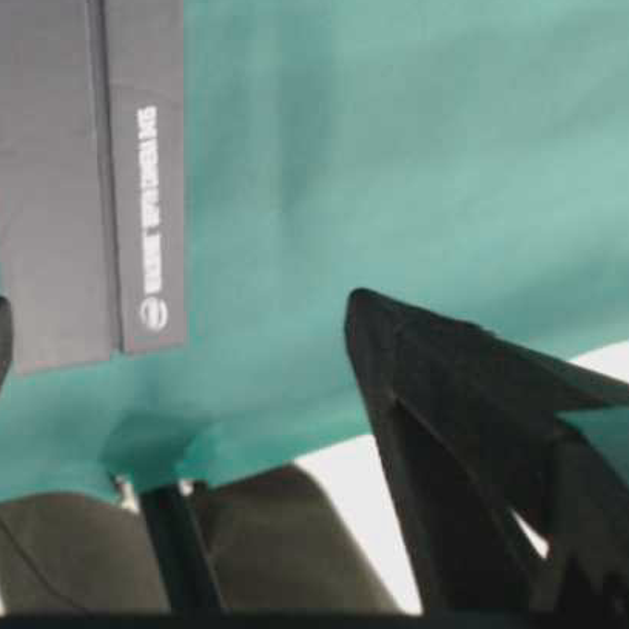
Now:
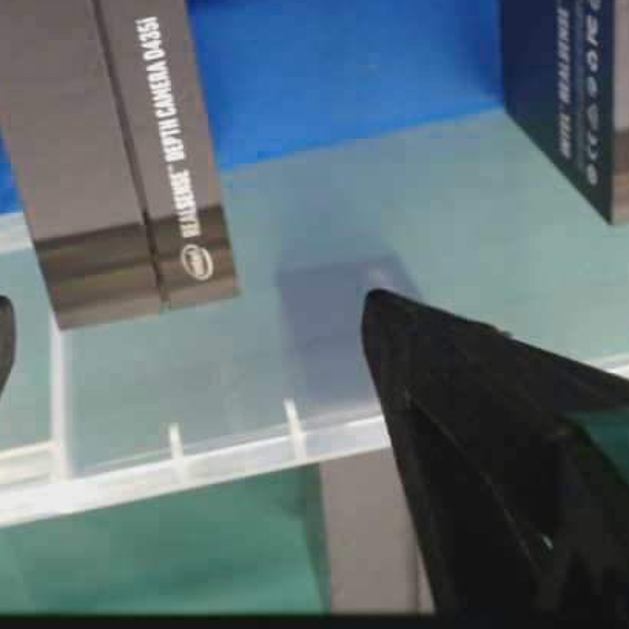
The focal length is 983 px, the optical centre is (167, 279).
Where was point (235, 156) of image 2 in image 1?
out of view
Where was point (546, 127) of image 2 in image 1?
out of view
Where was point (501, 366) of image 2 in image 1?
on the gripper
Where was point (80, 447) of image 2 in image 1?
out of view
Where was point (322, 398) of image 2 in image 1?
out of view
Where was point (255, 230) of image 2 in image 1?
out of view
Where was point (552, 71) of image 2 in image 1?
out of view
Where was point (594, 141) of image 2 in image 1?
out of view
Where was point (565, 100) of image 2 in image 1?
out of view
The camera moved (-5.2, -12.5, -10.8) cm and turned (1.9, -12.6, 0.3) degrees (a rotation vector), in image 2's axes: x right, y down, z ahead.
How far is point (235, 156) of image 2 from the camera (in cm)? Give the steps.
In image 1: out of view, so can't triangulate
Depth ≈ 35.5 cm
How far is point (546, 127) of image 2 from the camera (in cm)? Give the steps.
In image 1: out of view, so can't triangulate
Depth ≈ 30.9 cm
